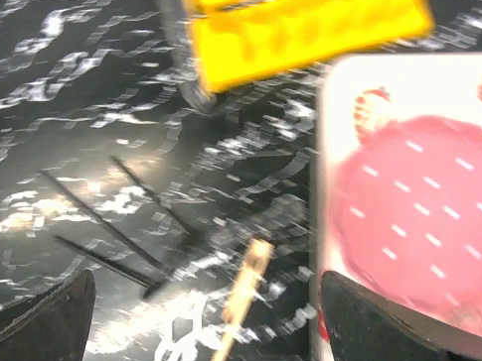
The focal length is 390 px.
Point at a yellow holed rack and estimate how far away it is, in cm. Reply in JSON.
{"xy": [260, 40], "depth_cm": 40.4}
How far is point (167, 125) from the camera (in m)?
0.420
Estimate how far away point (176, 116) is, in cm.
42.0
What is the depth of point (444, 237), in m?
0.384
